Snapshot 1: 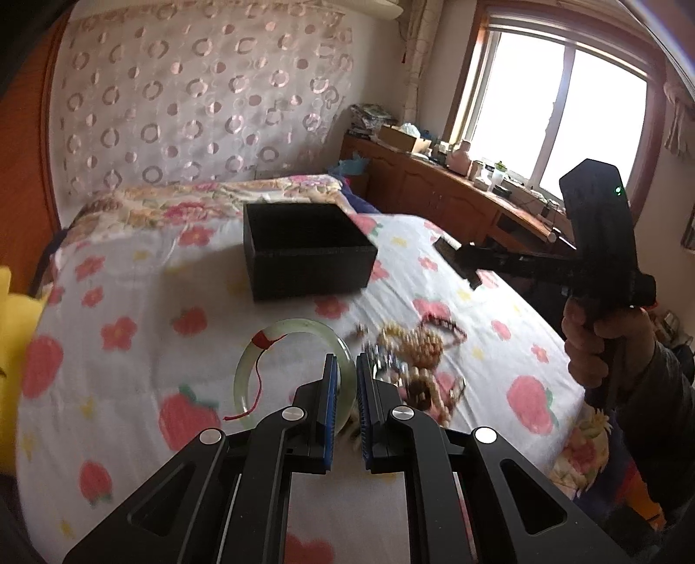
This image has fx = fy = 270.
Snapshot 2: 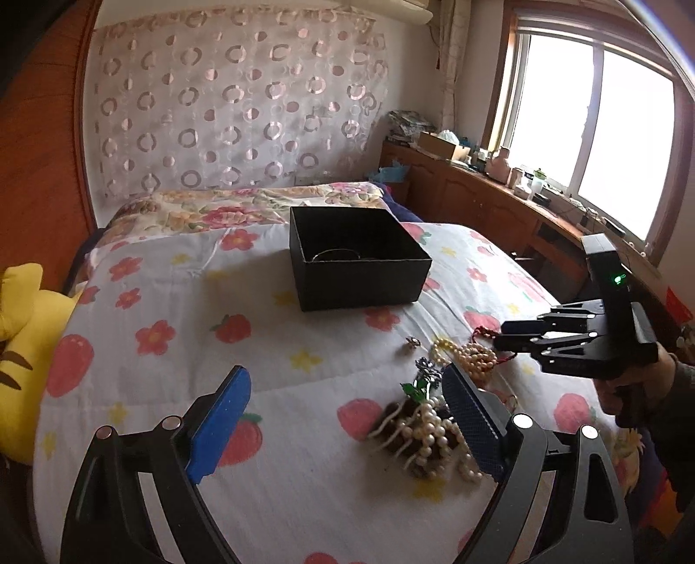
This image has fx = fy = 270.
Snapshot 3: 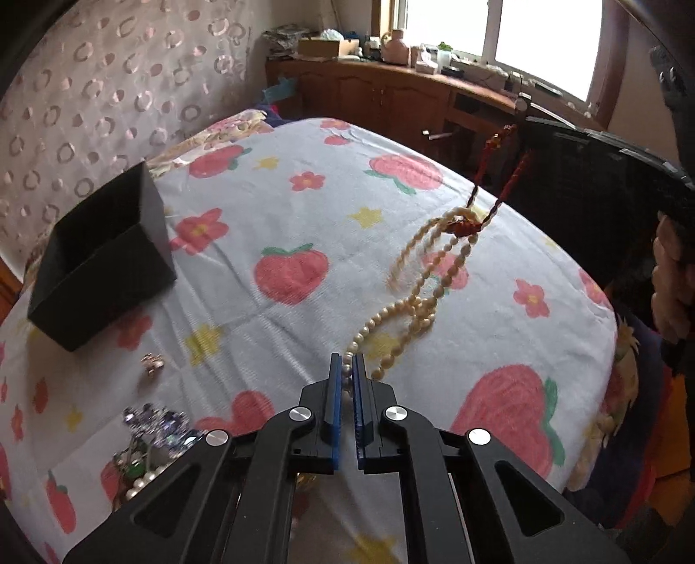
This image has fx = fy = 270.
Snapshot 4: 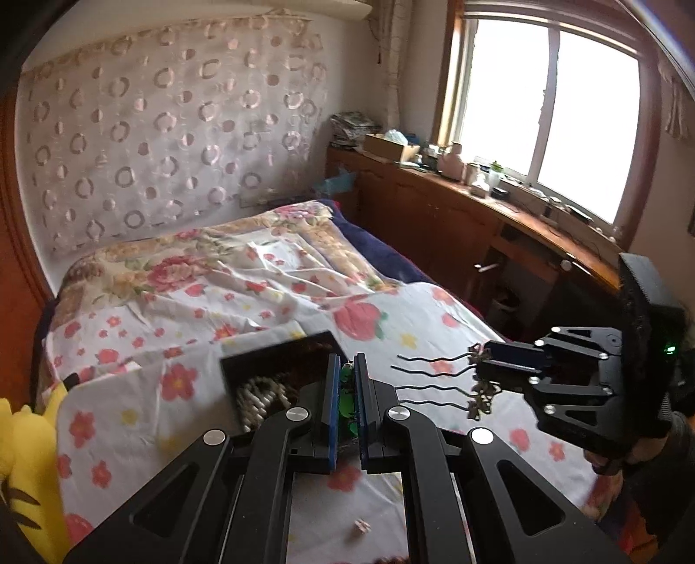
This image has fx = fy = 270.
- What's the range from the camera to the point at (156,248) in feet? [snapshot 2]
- 1.0 ft
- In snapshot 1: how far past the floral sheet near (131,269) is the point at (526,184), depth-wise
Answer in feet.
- 3.7 ft
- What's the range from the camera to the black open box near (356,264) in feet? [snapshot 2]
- 0.8 ft
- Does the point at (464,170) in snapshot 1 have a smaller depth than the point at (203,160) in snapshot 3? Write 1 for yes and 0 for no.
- 0
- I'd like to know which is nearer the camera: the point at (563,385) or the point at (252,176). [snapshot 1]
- The point at (563,385)
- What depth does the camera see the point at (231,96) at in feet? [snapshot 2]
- 4.4 ft
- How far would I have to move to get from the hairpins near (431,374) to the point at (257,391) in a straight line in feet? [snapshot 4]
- 0.7 ft
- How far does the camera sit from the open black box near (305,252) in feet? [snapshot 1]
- 0.8 ft
